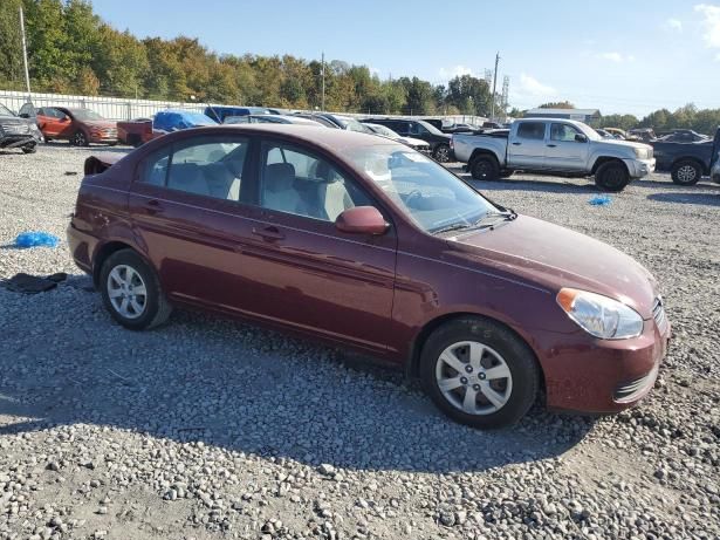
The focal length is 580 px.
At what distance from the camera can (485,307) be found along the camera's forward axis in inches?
129

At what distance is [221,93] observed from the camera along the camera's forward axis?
6882cm

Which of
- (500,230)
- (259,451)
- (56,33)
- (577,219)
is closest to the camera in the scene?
(259,451)

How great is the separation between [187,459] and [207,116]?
21470 mm

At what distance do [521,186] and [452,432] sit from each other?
1397cm

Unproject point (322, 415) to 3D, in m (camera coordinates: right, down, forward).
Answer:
(-0.23, 0.89, 3.57)

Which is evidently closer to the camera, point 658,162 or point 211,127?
point 211,127

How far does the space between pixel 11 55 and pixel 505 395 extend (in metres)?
57.9

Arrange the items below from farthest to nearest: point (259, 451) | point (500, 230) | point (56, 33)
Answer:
point (56, 33) > point (500, 230) > point (259, 451)

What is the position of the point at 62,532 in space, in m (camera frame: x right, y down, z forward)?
(-1.28, 1.13, 2.50)

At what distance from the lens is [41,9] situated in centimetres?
5481

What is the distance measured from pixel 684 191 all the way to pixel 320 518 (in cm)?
1704

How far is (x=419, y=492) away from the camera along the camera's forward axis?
114 inches

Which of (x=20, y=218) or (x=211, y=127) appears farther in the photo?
(x=20, y=218)

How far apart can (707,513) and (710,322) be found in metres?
3.08

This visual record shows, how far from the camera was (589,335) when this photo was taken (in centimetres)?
315

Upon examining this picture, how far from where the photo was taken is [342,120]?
20627 mm

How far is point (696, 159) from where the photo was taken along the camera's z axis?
17.7 m

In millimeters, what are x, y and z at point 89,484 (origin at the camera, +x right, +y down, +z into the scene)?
(-1323, 1048, 2834)

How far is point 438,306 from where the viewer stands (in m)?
3.41

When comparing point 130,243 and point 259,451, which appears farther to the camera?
point 130,243

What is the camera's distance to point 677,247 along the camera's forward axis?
8.77 m

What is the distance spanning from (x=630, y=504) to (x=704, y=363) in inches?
83.8
